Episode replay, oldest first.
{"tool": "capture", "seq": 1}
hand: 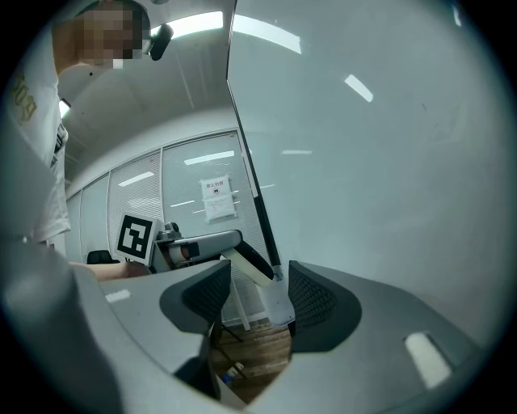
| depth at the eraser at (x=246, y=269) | 17cm |
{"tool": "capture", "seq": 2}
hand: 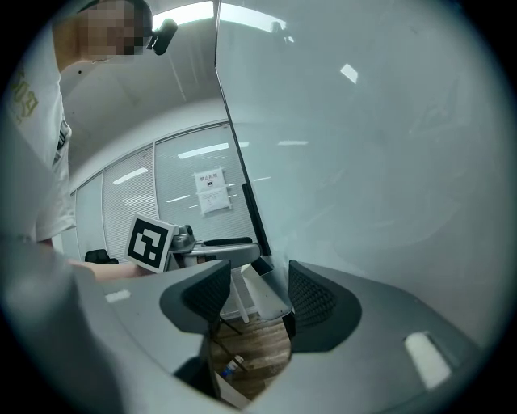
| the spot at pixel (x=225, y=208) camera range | 125cm |
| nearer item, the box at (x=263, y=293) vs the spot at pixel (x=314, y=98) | The spot at pixel (x=314, y=98) |
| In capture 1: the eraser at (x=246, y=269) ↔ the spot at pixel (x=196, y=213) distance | 125cm |
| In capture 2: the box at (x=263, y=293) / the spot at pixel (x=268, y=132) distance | 23cm |
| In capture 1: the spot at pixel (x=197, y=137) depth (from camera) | 137cm |
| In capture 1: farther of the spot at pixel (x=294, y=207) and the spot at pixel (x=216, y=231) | The spot at pixel (x=216, y=231) |
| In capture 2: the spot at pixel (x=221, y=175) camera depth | 128cm |
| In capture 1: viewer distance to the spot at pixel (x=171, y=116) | 141cm |
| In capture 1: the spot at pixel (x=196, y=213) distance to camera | 123cm |
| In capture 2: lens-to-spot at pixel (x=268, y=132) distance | 13cm |
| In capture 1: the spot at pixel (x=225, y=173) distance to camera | 135cm |
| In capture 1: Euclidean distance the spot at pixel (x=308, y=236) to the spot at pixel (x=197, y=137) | 175cm |
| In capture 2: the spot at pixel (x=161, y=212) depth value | 115cm |
